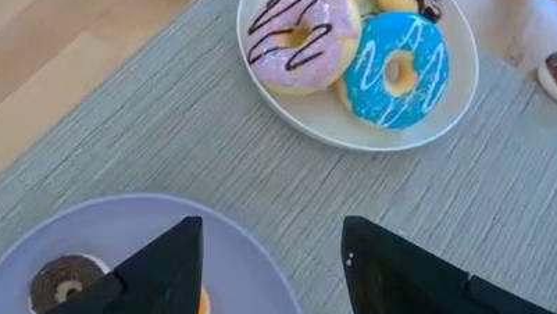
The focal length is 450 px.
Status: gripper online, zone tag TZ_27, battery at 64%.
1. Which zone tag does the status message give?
The zone tag is TZ_27.
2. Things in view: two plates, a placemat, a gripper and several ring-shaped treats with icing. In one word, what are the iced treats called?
Donuts
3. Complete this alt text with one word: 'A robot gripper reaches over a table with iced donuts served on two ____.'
Plates
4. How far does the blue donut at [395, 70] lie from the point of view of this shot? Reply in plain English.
It's 12.8 inches away.
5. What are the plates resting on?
A grey textured placemat
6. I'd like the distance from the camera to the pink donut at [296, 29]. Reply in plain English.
The depth is 12.9 inches.
